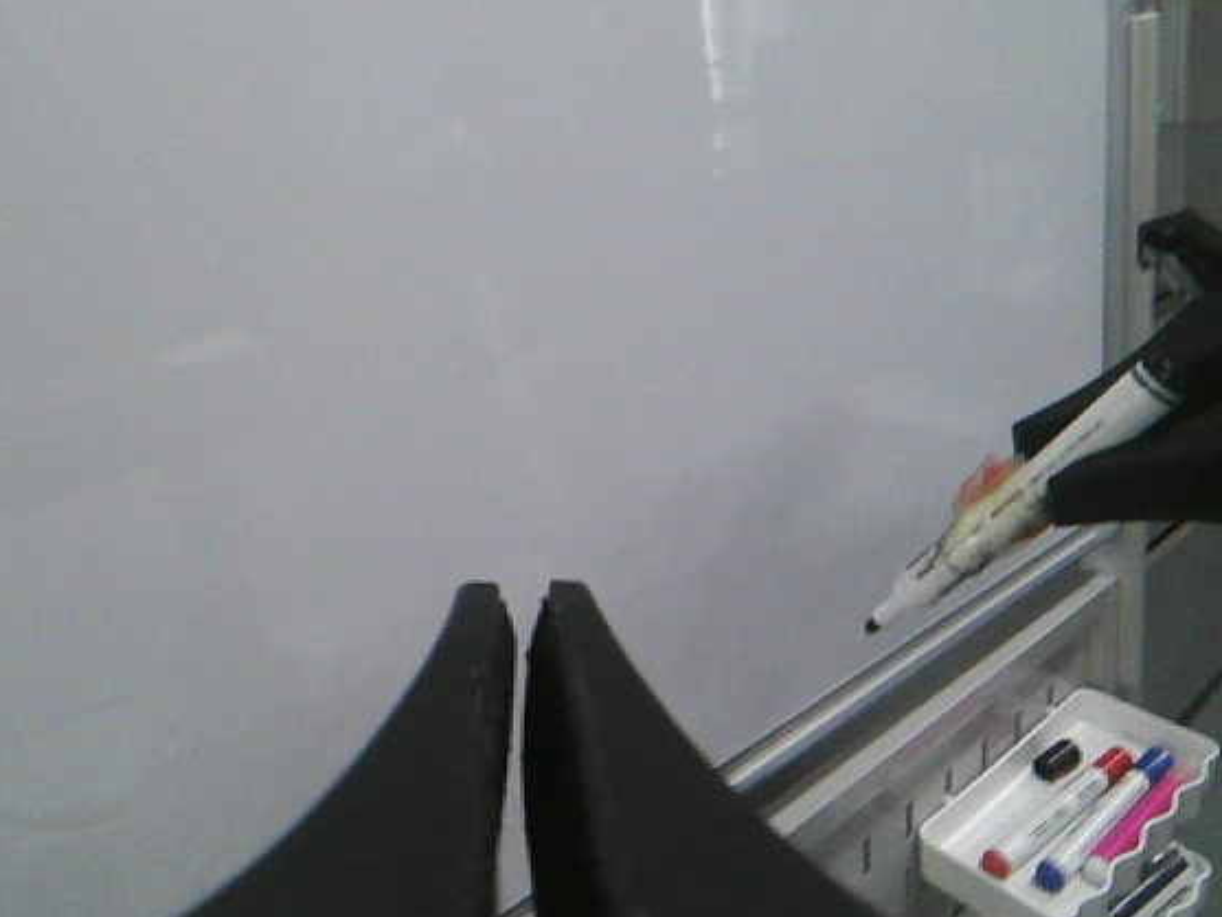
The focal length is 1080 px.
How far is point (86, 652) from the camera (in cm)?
29.4
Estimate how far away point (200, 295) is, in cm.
30.1
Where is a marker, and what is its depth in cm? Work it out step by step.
Position in the image: (999, 518)
Edges: (867, 632), (1162, 383)
Apparent size = √((1162 - 867)² + (632 - 383)²) = 386 px
Real size ≈ 13.0 cm
Distance from the camera = focal length × real size / apparent size = 1080 × 13.0 / 386 = 36.4 cm
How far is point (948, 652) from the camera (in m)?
0.60
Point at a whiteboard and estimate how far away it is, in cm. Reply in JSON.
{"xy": [327, 248], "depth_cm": 32.4}
